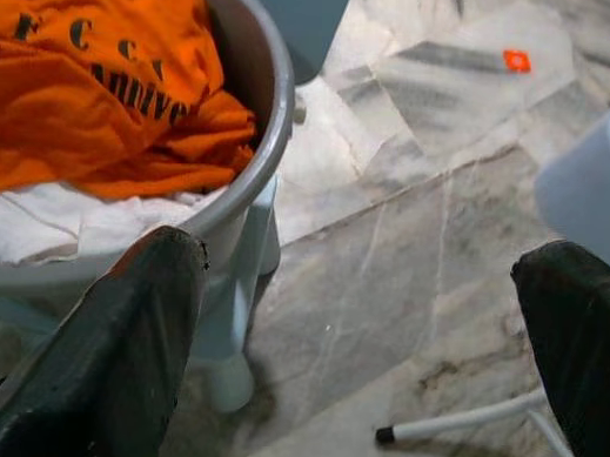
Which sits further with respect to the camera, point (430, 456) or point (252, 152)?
point (430, 456)

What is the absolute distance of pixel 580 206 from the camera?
19.0 cm

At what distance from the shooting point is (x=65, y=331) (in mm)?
63

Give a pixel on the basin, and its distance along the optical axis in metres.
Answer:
[262,91], 0.400 metres

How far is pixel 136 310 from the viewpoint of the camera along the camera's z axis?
0.222 ft

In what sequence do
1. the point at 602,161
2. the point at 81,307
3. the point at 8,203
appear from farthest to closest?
the point at 8,203, the point at 602,161, the point at 81,307

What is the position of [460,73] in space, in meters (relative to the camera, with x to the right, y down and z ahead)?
(0.386, -0.383, 1.169)

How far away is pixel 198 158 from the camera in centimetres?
36.2

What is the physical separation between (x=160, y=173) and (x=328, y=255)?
608 millimetres

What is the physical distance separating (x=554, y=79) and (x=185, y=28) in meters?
1.111

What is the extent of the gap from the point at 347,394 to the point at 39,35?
70.1 cm

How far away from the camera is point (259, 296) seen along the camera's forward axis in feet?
2.871

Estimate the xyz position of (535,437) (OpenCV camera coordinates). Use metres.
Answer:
(0.412, 0.375, 0.819)

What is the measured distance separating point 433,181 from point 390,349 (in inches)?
15.18

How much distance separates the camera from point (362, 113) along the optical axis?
108.5 cm

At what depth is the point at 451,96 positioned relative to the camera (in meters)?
1.135

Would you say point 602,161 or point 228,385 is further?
point 228,385

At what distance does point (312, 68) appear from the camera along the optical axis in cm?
50.2
